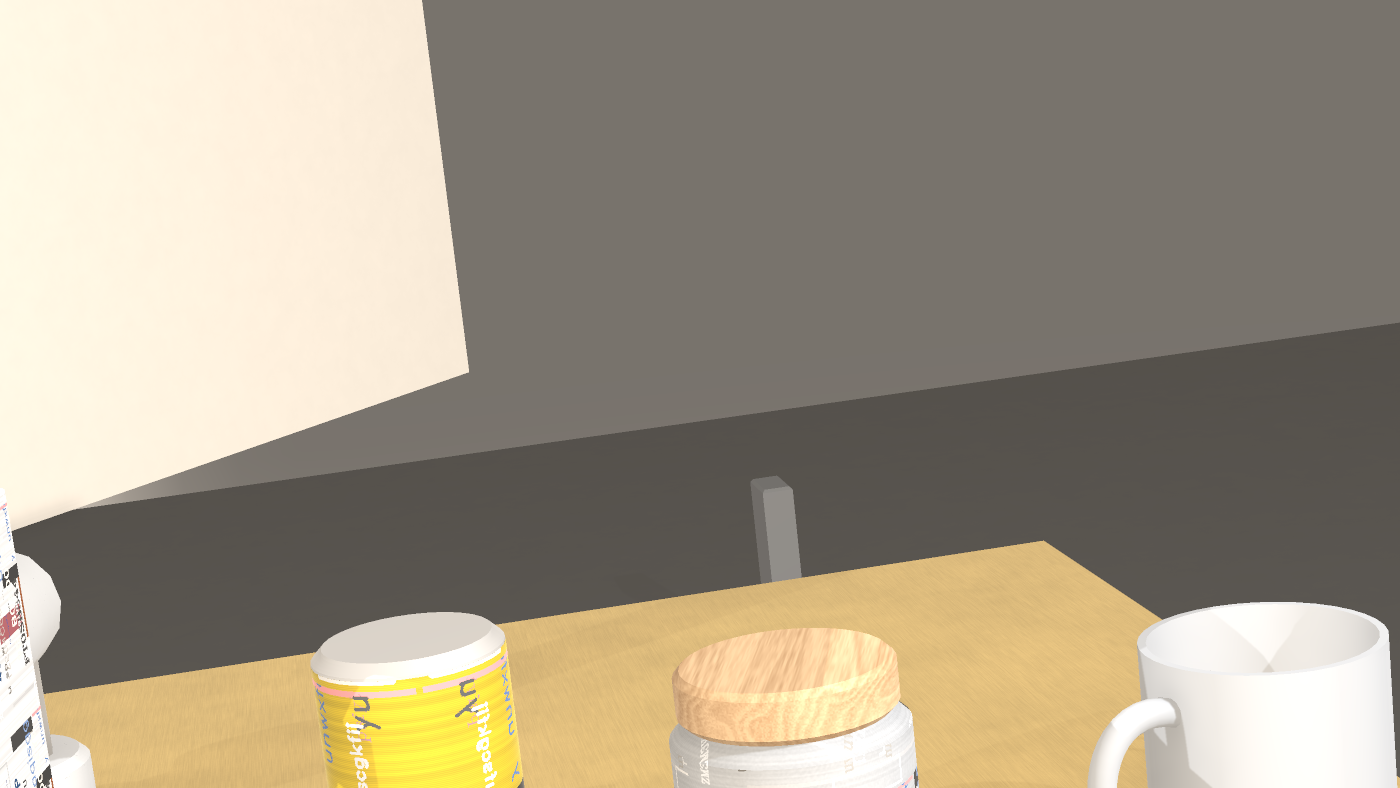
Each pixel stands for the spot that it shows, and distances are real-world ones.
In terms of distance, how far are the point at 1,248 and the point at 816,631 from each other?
4407 millimetres

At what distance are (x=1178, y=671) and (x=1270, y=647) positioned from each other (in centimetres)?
7.9

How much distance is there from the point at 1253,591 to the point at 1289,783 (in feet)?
8.987

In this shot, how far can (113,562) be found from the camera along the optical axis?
4426 mm

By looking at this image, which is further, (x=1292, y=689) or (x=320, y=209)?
(x=320, y=209)

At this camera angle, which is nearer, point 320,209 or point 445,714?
point 445,714

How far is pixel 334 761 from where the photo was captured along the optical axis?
30.08 inches

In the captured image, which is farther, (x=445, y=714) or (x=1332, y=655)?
(x=1332, y=655)

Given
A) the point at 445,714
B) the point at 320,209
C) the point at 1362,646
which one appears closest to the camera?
the point at 445,714

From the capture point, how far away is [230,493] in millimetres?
4962

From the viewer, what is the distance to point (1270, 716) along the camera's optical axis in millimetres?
756

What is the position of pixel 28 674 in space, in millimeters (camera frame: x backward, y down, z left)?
(-825, 101, 241)

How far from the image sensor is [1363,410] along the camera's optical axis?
456.4 cm

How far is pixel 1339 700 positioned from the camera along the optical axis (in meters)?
0.757

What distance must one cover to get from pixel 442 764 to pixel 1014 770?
0.926 feet

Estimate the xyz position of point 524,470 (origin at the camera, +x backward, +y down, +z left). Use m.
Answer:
(-4.867, 0.162, 0.372)

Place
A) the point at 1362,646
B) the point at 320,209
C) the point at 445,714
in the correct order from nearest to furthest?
the point at 445,714, the point at 1362,646, the point at 320,209

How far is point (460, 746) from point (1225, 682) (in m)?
0.253

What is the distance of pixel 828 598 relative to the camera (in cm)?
121.9

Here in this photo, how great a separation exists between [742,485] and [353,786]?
3.746 metres

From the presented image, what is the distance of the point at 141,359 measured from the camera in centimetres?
515.5

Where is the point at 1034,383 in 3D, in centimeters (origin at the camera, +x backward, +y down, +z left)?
(-521.2, -2.4, -76.0)

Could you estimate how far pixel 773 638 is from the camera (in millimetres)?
667
